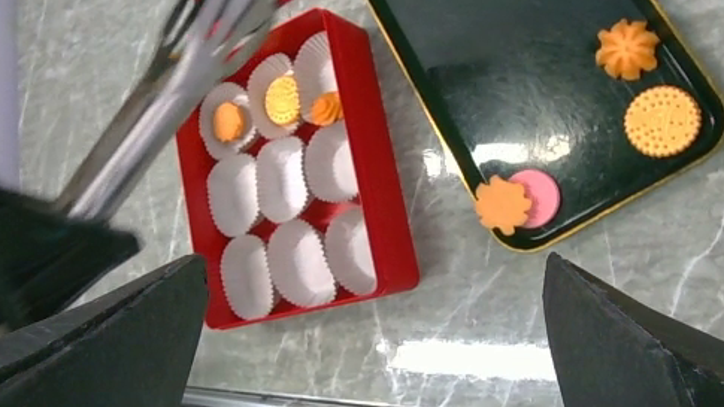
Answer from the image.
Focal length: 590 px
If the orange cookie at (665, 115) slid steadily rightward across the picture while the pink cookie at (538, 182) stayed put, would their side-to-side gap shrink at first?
no
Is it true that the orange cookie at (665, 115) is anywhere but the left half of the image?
yes
